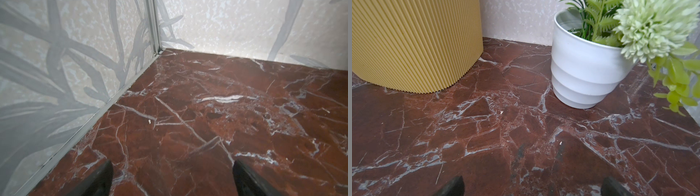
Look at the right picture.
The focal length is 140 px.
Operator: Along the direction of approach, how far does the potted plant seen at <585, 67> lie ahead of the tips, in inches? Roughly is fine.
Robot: Approx. 4 inches.
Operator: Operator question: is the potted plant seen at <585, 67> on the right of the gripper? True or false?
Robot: true
